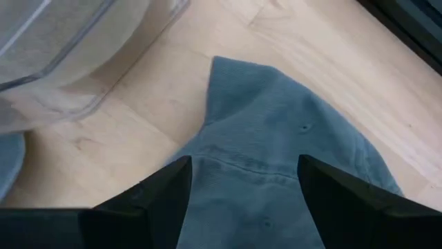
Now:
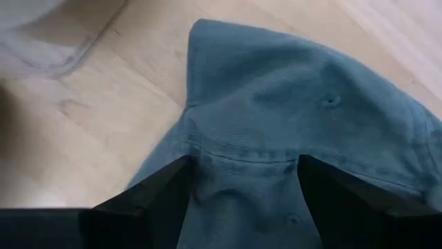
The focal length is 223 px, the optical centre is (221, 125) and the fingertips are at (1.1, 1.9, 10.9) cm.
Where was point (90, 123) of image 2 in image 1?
[100, 156]
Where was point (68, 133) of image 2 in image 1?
[80, 164]
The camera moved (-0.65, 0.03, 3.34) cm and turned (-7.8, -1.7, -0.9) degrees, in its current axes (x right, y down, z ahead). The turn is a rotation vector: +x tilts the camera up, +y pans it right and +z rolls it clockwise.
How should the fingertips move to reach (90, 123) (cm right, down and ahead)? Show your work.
In image 1: (100, 156)
Lens distortion: small
Corrected for the turn = (100, 156) rotated by (7.8, 1.7, 0.9) degrees = (109, 123)
Shift in x = 109 − 90 = 19 px
Pixels from centre = 109 − 221 = -112 px
Depth = (focal length × move right − pixels from centre × move ahead) / shift = (223 × (-0.65) − (-112) × 3.34) / 19 = (-144.95 − (-374.08)) / 19 = 229.13 / 19 = 12.1 cm
Right of the camera = (x − centre x) × depth / focal length = (90 − 221) × 12.1 / 223 = -7.1 cm
Down from the camera = (y − centre y) × depth / focal length = (123 − 125) × 12.1 / 223 = -0.1 cm
From the fingertips = (right, down, depth) − fingertips = (-7.1, -0.1, 12.1) − (1.1, 1.9, 10.9) = (-8.2, -2.0, 1.2) cm
Between the fingers? no
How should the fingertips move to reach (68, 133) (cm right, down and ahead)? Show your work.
In image 1: (80, 164)
Lens distortion: small
Corrected for the turn = (80, 164) rotated by (7.8, 1.7, 0.9) degrees = (91, 131)
Shift in x = 91 − 68 = 23 px
Pixels from centre = 91 − 221 = -130 px
Depth = (focal length × move right − pixels from centre × move ahead) / shift = (223 × (-0.65) − (-130) × 3.34) / 23 = (-144.95 − (-434.2)) / 23 = 289.25 / 23 = 12.6 cm
Right of the camera ≈ -8.8 cm
Down from the camera ≈ 0.4 cm
From the fingertips = (right, down, depth) − fingertips = (-8.8, 0.4, 12.6) − (1.1, 1.9, 10.9) = (-9.9, -1.5, 1.7) cm
Between the fingers? no
